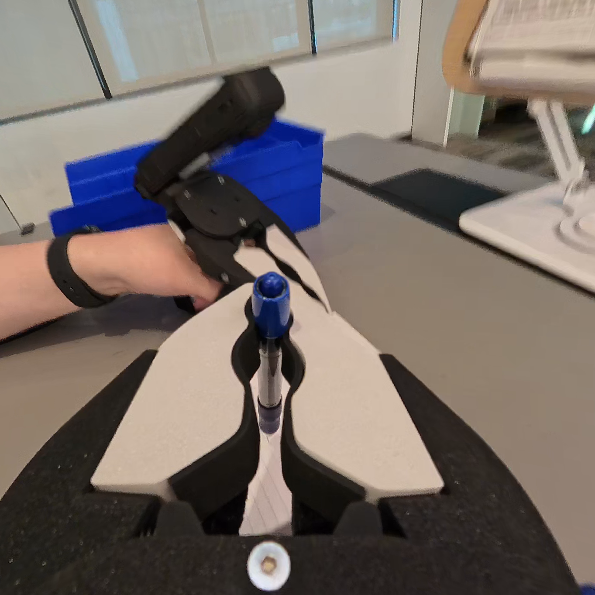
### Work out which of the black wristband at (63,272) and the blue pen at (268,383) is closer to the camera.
The blue pen.

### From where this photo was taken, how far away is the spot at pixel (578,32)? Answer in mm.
264 mm.

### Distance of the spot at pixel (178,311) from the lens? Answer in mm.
332 mm.

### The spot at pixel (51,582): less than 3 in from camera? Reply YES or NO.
YES.

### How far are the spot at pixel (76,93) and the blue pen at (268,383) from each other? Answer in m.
2.92 m.

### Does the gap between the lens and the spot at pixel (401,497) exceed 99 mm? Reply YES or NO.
NO.

